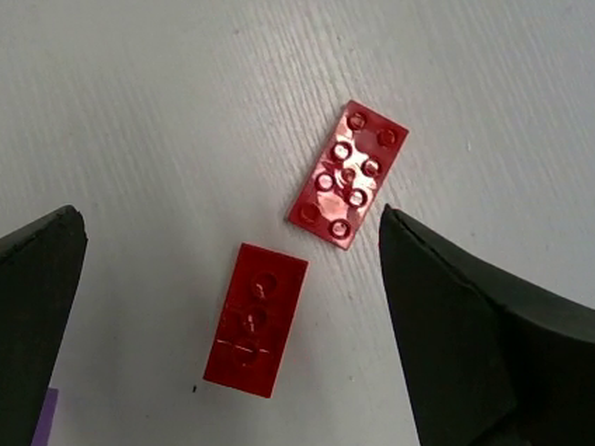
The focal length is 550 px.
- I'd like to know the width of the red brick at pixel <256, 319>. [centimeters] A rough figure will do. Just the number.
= 3
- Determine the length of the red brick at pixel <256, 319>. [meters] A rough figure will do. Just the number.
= 0.06
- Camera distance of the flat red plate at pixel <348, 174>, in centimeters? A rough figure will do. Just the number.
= 25
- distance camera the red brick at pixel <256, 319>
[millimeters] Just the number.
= 248
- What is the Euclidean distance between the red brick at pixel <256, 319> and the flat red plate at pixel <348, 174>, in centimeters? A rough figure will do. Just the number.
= 8
